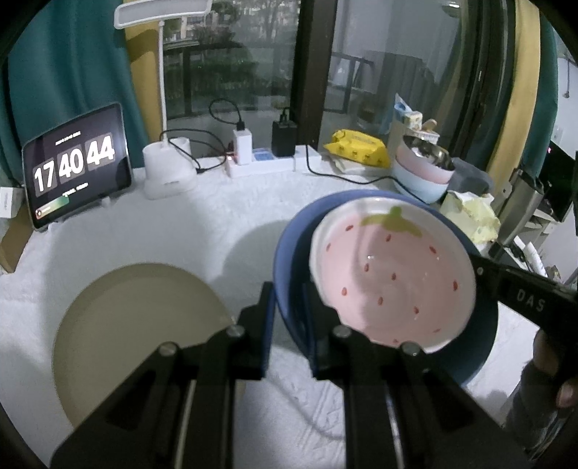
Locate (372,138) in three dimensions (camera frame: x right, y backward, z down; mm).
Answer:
(185, -441, -213)

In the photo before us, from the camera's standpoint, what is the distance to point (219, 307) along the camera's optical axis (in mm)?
172

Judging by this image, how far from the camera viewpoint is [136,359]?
146mm

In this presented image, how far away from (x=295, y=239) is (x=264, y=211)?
0.194 meters

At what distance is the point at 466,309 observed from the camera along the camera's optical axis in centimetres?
10.1

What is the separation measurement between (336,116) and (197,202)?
48.1cm

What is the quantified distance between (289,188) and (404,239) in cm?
24.5

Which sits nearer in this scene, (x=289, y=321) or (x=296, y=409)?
(x=289, y=321)

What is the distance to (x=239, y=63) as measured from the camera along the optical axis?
416 millimetres

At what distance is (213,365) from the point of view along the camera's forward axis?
0.059m

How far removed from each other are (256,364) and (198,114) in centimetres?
57.9

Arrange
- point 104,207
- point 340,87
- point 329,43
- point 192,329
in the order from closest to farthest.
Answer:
point 192,329 < point 104,207 < point 329,43 < point 340,87

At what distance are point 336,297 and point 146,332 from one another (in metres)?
0.177

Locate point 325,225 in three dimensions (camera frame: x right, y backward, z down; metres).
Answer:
(0.024, -0.144, -0.006)

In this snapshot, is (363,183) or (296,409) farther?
(363,183)

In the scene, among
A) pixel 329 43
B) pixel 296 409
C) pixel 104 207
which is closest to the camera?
pixel 296 409

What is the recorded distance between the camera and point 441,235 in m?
0.146

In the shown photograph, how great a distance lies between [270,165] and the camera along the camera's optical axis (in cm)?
40.5

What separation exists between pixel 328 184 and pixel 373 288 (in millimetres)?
271

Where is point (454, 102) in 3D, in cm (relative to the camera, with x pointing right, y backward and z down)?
(76.0, -67.5, -60.2)

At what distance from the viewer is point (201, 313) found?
18.1 cm

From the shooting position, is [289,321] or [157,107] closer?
[289,321]

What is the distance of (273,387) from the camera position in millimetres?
156
